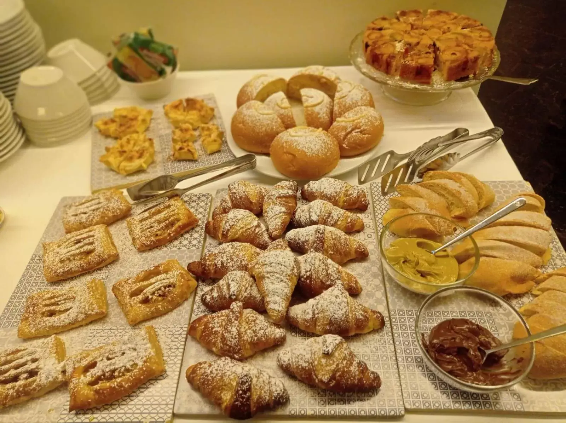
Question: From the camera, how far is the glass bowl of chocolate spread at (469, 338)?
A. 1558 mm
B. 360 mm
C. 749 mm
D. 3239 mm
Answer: C. 749 mm

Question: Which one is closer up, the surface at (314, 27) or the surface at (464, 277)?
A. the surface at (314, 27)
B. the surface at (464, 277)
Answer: B. the surface at (464, 277)

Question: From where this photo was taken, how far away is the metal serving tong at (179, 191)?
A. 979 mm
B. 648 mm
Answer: A. 979 mm

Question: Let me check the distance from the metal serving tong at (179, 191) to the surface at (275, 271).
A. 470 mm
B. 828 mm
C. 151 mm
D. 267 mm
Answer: D. 267 mm

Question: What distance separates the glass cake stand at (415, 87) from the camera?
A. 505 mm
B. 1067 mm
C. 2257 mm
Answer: B. 1067 mm

